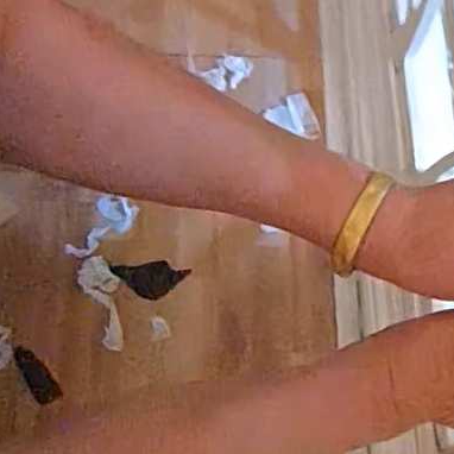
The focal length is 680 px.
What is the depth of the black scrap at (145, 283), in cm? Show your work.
Edges: (114, 275), (190, 269)
True size ~ 8.1 cm
Size in pixels = sqrt((190 - 114)**2 + (275 - 269)**2) = 76 px
Depth = focal length * true size / size in pixels = 680 * 8.1 / 76 = 72.5 cm
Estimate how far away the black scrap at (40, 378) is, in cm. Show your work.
Edges: (19, 345), (52, 402)
True size ~ 6.7 cm
Size in pixels = sqrt((52 - 19)**2 + (402 - 345)**2) = 66 px
Depth = focal length * true size / size in pixels = 680 * 6.7 / 66 = 69.0 cm
